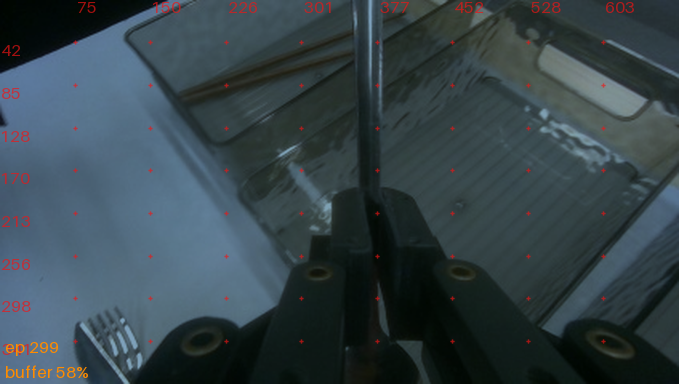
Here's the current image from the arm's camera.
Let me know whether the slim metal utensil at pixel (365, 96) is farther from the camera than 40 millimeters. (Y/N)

Y

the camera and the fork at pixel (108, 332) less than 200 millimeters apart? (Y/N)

N

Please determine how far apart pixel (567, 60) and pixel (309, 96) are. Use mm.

roughly 203 millimeters

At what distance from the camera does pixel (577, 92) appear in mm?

Looks like 276 millimeters.

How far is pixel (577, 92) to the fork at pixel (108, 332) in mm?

393 millimeters

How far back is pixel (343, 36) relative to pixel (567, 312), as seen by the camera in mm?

139 millimeters more distance.

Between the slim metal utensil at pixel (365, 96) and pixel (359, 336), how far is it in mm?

Close to 55 millimeters.

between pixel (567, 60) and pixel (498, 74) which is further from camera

Pixel (498, 74) is farther.

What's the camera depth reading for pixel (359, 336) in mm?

Roughly 73 millimeters from the viewpoint.

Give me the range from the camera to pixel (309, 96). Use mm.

I'd say 233 millimeters.

